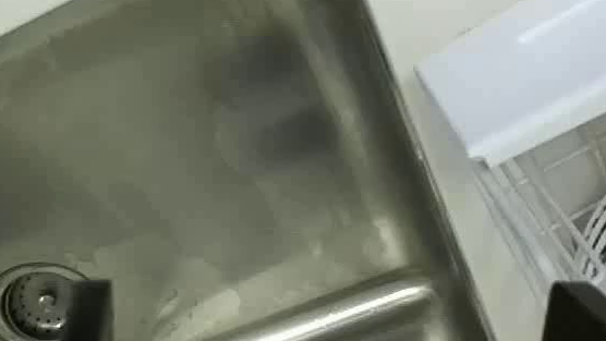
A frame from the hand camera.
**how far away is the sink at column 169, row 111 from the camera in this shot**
62.6 centimetres.

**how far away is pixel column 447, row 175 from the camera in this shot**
53.3 centimetres.

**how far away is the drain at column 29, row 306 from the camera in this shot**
71.1 centimetres.

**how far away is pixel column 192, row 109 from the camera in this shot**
62.7 centimetres.

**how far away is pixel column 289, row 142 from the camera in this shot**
65.1 centimetres.

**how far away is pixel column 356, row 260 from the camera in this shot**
71.1 centimetres.

